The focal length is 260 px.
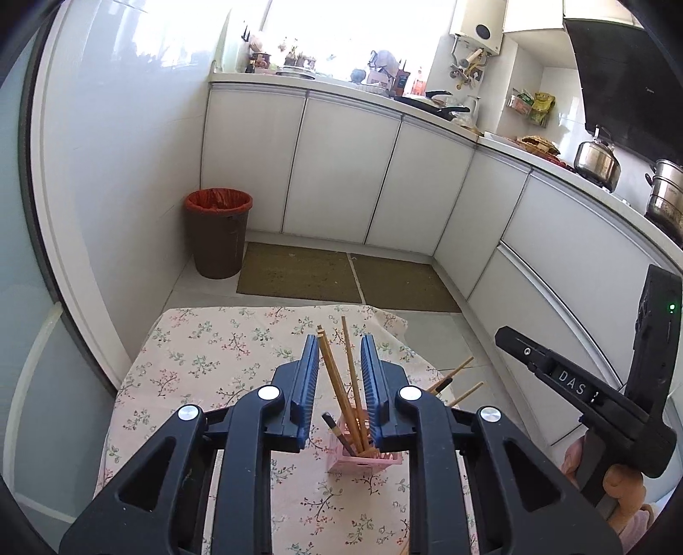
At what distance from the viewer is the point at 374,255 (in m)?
1.380

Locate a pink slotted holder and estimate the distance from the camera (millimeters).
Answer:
[363, 459], 246 millimeters

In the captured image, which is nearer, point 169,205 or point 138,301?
point 138,301

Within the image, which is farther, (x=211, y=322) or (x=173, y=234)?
(x=173, y=234)

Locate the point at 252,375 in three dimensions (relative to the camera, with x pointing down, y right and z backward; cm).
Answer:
(16.3, -15.1, -40.9)

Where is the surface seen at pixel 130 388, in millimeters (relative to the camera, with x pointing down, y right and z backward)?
(182, -351, -304)

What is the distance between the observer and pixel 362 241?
1.297m

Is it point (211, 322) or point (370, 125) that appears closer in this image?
point (211, 322)

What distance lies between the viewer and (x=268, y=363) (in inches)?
17.18

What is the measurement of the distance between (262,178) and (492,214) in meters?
0.986

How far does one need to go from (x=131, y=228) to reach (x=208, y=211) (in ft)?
0.991

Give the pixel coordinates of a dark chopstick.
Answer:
[337,430]

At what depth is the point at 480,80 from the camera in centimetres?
122.1

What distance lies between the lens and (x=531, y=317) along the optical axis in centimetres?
73.1

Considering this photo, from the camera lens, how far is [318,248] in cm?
131.6

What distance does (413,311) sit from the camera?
1.103 m

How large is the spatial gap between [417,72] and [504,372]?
1747mm

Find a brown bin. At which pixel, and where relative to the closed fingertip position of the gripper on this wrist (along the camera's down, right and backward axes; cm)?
[217, 232], offset (-20.0, -43.5, -71.5)

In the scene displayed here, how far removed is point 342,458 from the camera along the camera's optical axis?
0.244 meters

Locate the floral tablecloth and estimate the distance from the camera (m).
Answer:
(205, 375), 0.380 m

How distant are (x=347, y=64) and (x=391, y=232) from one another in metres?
1.100
